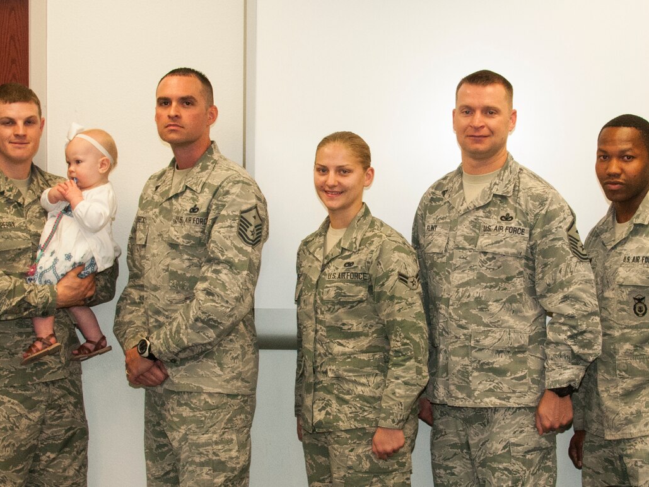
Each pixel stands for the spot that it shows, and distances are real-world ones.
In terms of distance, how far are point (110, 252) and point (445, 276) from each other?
130 centimetres

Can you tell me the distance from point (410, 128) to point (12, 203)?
1.58 meters

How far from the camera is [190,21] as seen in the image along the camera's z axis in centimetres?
348

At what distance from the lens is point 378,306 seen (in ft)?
8.22

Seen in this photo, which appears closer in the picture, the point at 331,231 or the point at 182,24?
the point at 331,231

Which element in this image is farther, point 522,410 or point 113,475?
point 113,475

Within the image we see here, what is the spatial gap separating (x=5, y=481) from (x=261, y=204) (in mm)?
1357

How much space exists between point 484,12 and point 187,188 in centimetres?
150

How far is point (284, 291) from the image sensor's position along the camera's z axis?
3.37 metres

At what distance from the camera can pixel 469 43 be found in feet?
10.8

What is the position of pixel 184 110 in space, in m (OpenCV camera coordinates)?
(-0.47, -0.45, 2.74)

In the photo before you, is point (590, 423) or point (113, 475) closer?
point (590, 423)

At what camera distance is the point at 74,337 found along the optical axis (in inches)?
125

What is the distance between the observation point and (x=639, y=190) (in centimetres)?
246

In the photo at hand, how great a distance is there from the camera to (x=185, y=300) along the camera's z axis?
2677 millimetres

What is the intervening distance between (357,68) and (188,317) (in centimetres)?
138

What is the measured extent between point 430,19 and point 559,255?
138 centimetres

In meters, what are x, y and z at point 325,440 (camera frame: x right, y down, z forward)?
(0.01, 0.64, 2.57)

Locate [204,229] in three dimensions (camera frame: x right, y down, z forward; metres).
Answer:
(-0.40, -0.05, 2.66)

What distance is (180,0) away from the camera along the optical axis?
349 centimetres

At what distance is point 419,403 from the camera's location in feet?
8.72
